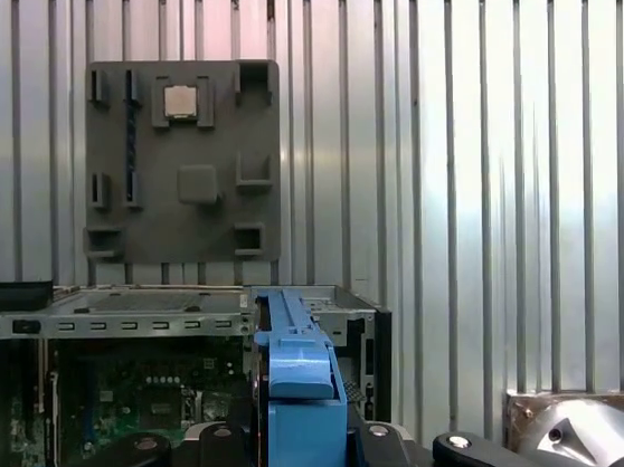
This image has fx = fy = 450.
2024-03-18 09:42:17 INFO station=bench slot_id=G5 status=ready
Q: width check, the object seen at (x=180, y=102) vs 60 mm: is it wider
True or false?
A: false
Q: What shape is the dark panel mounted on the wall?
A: It is roughly square with rounded corners.
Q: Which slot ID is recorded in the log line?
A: The slot ID recorded is G5.
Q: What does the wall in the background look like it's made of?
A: It seems to be made of corrugated sheet metal.
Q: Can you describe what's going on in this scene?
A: An open metal computer case with a green circuit board inside sits in front of a ridged, silvery metal wall. A dark grey holder with several slots and brackets is mounted on the wall, with a few parts in it. In the foreground, a blue piece and dark gripper parts reach toward the case.
